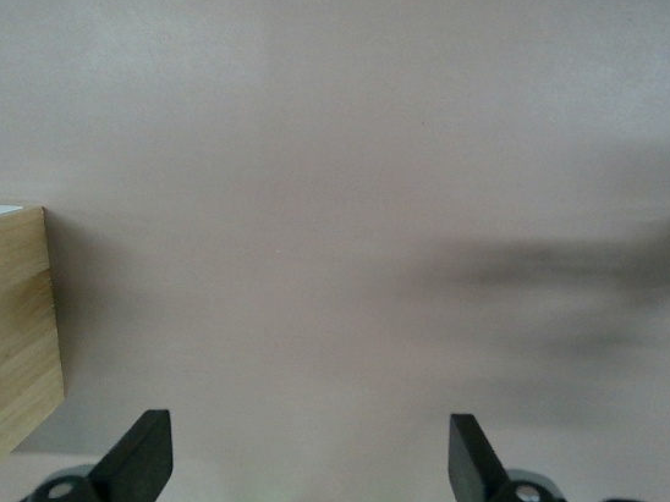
Work out how far the spot at (49, 187) is from the camera's viewpoint. Use centimetres.
54.3 cm.
What's the z-distance of the spot at (0, 347) from the camera, in centimetres?
49.5 cm.
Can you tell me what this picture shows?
It shows a mostly bare, pale greyish surface with a light wooden box-like object at the left edge, a blurry dark shadow on the right, and two black gripper fingers at the bottom.
please estimate depth for the spot at (512, 370)
Use centimetres.
57.6 cm.
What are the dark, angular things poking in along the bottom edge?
Gripper fingers
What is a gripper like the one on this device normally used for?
It is used for grasping and holding objects.
How far into the scene is the spot at (463, 407), counting from the camera, in centimetres?
59.2 cm.
